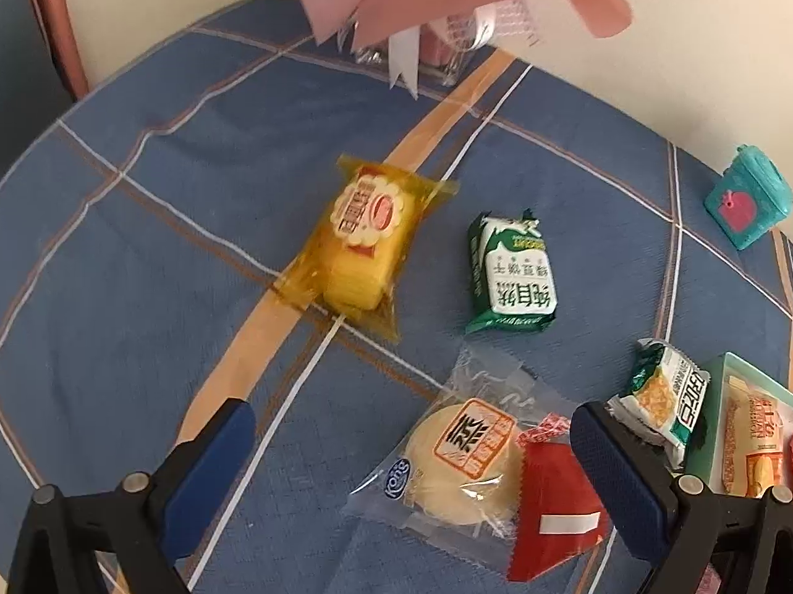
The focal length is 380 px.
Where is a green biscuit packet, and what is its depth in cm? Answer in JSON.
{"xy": [514, 294], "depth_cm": 20.0}
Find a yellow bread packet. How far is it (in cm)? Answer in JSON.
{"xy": [353, 255], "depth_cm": 17.7}
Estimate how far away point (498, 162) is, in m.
0.28
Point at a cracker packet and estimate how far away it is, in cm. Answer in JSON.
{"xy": [658, 406], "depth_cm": 17.5}
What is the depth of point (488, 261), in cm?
20.7
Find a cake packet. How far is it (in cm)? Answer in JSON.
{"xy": [487, 478], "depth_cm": 13.1}
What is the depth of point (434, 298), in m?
0.22
